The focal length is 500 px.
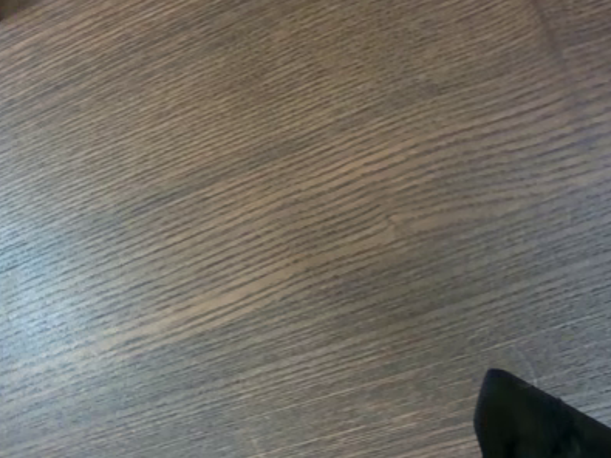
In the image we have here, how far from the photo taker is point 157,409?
193mm

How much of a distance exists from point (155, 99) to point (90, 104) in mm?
28

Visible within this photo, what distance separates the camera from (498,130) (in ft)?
0.632

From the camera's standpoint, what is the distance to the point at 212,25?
195 mm

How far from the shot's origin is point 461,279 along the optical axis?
0.192 m

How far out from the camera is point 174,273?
0.194m

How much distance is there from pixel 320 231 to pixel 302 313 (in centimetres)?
3.2

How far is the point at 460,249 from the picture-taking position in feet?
0.631

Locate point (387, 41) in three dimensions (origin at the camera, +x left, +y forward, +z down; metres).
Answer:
(-0.031, 0.194, -0.072)

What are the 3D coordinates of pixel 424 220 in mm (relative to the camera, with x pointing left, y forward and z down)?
(-43, 193, -3)

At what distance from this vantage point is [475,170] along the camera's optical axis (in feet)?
0.632

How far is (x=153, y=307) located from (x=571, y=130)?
168 mm

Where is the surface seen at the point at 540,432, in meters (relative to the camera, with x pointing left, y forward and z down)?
(-0.035, 0.083, 0.031)

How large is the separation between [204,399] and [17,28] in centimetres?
17.3

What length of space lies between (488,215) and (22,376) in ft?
0.633

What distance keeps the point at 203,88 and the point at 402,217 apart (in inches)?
3.61

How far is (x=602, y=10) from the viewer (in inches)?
7.58

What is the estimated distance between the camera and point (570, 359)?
192mm
